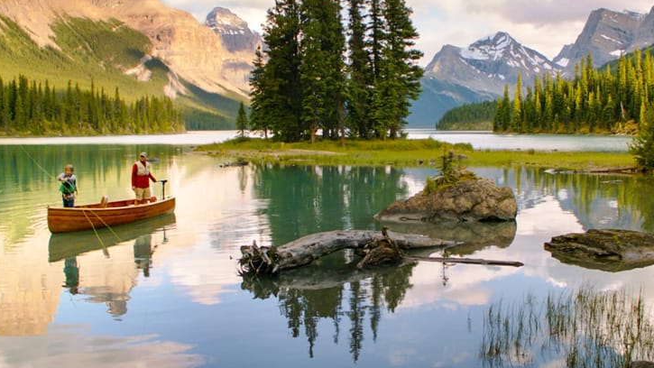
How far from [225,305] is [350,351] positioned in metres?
4.10

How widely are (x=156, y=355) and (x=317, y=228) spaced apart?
1295 centimetres

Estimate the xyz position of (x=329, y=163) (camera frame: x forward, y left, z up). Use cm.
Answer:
(5597, -34, 197)

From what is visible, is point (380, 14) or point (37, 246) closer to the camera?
point (37, 246)

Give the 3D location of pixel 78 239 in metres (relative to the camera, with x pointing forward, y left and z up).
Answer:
(21.88, 8.99, -2.02)

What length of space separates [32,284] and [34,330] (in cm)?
400

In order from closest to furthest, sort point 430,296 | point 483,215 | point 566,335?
1. point 566,335
2. point 430,296
3. point 483,215

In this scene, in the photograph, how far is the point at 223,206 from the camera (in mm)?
30224

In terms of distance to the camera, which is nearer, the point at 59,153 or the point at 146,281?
the point at 146,281

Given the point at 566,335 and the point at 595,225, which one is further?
the point at 595,225

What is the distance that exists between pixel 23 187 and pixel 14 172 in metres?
12.5

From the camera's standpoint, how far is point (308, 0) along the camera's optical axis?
75.8 metres

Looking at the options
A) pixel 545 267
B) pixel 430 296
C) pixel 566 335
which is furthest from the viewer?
pixel 545 267

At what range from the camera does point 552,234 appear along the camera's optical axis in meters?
21.3

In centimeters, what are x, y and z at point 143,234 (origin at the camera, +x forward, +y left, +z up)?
(2316, 707, -194)

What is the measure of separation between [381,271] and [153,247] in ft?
28.4

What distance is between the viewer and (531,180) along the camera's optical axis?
4064 cm

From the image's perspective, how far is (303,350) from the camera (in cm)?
1044

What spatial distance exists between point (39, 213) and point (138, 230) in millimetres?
7178

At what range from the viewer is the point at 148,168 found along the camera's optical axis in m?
28.1

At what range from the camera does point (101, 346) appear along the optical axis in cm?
1082

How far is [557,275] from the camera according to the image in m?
15.3

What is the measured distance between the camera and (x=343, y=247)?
1745cm
